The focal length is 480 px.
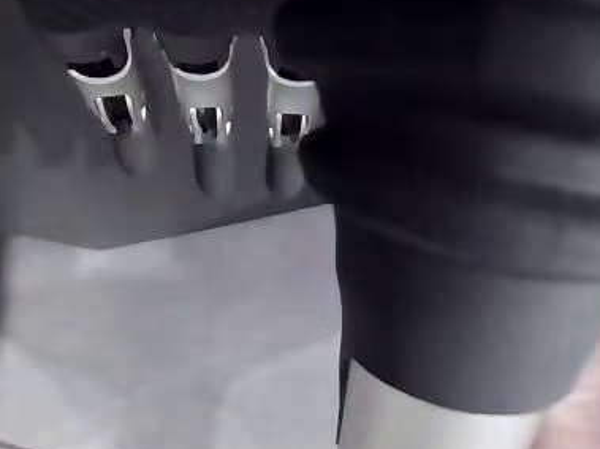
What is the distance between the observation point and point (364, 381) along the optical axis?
7.6cm

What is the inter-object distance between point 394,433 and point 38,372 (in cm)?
82.2

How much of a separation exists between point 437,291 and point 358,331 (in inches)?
0.68

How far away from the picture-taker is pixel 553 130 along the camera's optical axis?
49mm

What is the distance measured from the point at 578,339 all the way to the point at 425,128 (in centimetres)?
3.7

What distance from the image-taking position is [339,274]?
7.4 centimetres

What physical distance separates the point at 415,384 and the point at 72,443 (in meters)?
0.758

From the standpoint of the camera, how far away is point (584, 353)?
0.234 feet

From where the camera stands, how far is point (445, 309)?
61 mm

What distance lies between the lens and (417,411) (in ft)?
0.233

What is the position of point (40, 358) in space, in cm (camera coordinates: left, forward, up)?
(41.2, 75.3, -21.3)

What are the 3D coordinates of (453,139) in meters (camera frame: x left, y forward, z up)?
(-0.017, 0.053, 0.009)

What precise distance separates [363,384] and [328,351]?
0.345 meters

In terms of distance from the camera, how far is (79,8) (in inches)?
2.77

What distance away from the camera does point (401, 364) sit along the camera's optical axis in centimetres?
6.8

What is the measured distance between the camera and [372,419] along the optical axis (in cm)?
7.7

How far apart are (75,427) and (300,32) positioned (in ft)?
2.512

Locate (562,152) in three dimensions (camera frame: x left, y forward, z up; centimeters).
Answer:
(-2.7, 4.9, 0.7)
